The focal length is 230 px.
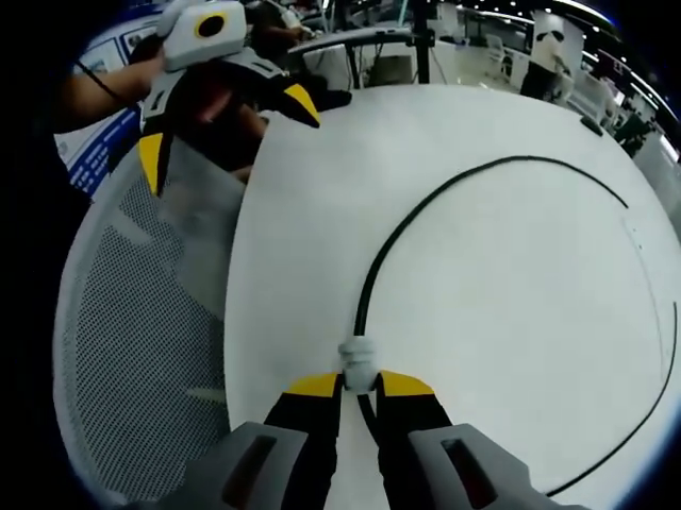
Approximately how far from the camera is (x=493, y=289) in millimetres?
159

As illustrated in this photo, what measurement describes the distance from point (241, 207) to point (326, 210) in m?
0.12

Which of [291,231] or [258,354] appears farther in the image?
[291,231]

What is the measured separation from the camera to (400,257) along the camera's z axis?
187 mm

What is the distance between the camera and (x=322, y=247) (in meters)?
0.20

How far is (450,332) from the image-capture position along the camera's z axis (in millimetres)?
151

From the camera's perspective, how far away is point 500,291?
6.17 inches

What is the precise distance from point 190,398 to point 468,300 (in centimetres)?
26.9

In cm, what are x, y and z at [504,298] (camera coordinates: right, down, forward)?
(12.8, 2.9, 15.4)

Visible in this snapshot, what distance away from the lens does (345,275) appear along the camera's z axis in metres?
0.19

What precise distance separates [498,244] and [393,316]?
0.12 m

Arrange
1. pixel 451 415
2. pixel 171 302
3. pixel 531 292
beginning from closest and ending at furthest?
pixel 451 415, pixel 531 292, pixel 171 302

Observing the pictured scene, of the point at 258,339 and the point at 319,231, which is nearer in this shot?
the point at 258,339

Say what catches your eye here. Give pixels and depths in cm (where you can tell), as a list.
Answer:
- gland [359, 362]: 11.0 cm
- cable [386, 248]

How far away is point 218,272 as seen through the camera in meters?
0.22

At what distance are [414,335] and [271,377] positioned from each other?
11.6 cm

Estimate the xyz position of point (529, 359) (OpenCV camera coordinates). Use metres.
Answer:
(0.142, 0.077, 0.125)

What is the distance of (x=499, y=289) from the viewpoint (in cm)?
15.8
